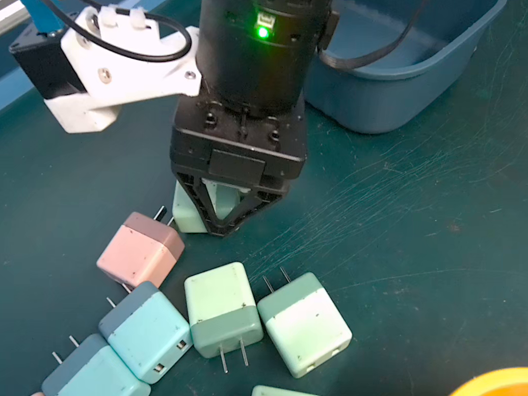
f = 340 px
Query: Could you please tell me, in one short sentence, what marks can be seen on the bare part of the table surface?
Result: The dark green surface has thin, pale scratches on it.
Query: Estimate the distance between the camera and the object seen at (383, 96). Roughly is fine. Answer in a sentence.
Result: The photo places the object seen at (383, 96) at a depth of 24 centimetres.
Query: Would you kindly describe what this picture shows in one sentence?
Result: A black robotic gripper is positioned over a dark green surface with several pastel-coloured plug adapters on it, with a blue plastic container behind.
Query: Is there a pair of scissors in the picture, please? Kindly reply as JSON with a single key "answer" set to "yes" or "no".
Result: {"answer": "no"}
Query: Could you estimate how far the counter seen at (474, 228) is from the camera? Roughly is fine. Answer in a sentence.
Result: The camera is separated from the counter seen at (474, 228) by 23 centimetres.
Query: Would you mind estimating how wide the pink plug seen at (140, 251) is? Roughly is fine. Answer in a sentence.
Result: The true width of the pink plug seen at (140, 251) is 4 centimetres.
